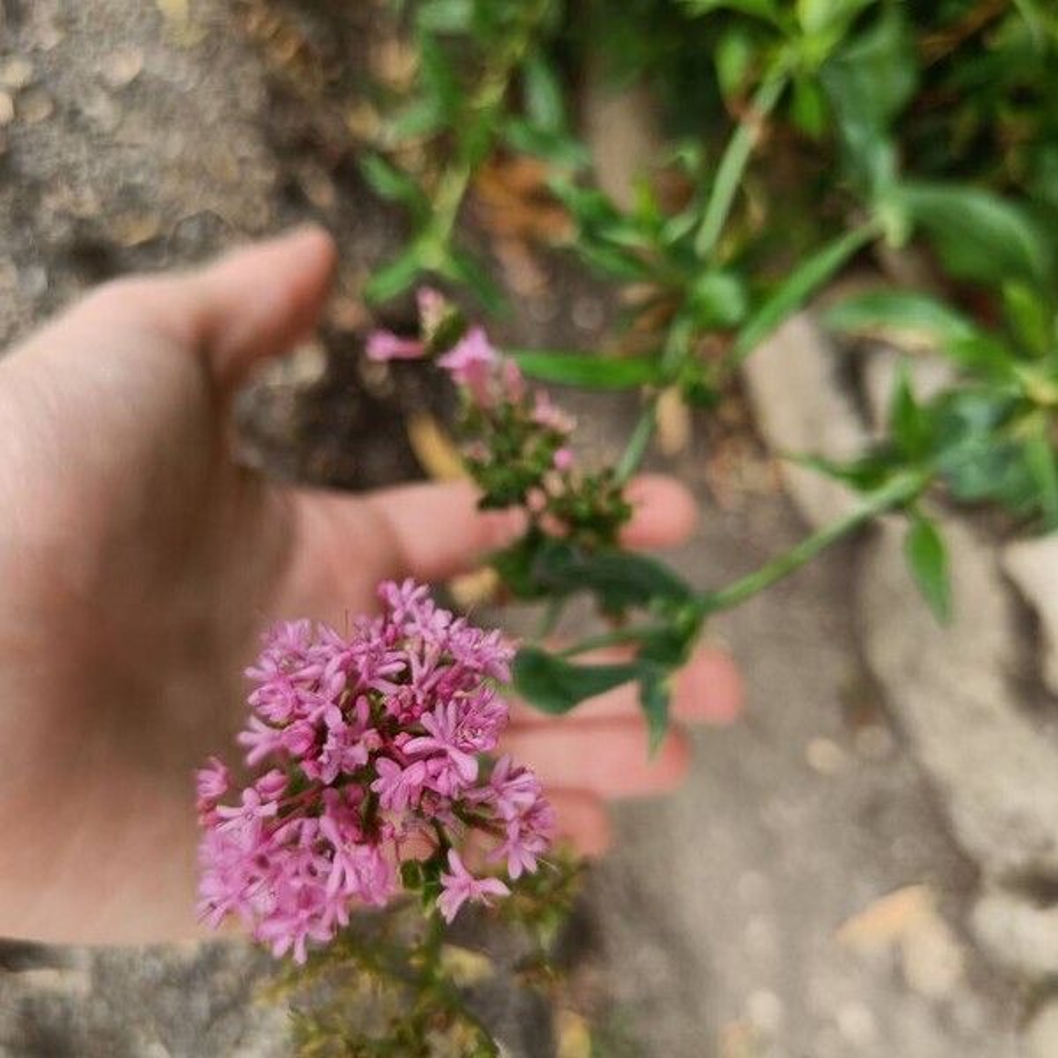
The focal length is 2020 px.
Along the camera's viewing axis, the flower stem at 767,570 is 0.563 metres out.
In camera coordinates, the stone at 804,413 has a depth of 0.729 metres.
The surface at 930,96 is at a depth of 0.633 metres.
The surface at 323,806 lies at roughly 0.398 metres from the camera.
